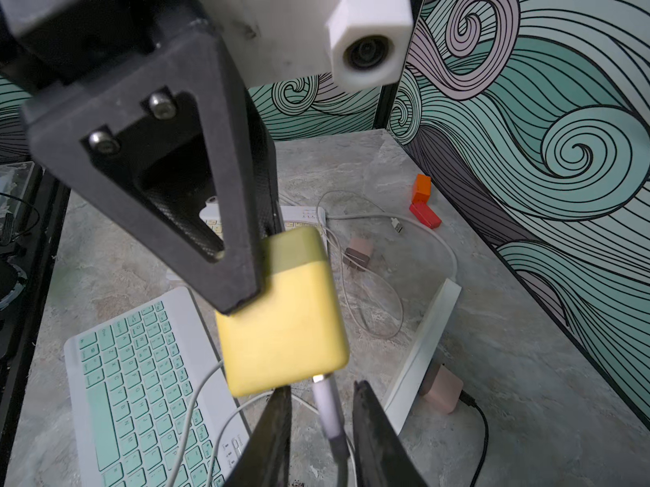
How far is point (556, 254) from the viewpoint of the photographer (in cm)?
46.3

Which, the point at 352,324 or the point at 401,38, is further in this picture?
the point at 352,324

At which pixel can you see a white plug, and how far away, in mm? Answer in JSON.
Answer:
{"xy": [327, 405], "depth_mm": 93}

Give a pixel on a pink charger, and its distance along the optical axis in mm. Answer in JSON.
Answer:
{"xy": [442, 387], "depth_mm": 352}

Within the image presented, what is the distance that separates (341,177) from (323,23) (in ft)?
1.625

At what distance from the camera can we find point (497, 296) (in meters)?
0.456

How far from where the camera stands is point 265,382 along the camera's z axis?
0.089 m

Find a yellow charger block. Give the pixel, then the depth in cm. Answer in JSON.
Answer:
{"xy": [282, 312], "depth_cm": 9.2}

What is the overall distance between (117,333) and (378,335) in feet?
1.151

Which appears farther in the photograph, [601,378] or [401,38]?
[601,378]

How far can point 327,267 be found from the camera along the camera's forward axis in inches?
3.83

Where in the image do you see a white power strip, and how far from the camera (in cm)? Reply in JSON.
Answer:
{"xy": [420, 341], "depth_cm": 39.5}

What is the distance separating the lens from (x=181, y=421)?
304mm

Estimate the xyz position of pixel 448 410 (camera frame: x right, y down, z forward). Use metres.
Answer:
(0.151, 0.191, 0.341)

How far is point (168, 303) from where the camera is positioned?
1.255 ft

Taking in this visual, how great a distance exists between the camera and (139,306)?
376 millimetres

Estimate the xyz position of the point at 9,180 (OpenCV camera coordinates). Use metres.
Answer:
(-0.575, -0.106, 0.477)

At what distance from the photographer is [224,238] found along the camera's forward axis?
87 millimetres

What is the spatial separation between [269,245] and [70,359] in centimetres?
39.4

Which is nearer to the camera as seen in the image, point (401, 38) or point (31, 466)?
point (401, 38)

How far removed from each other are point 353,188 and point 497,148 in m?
0.273
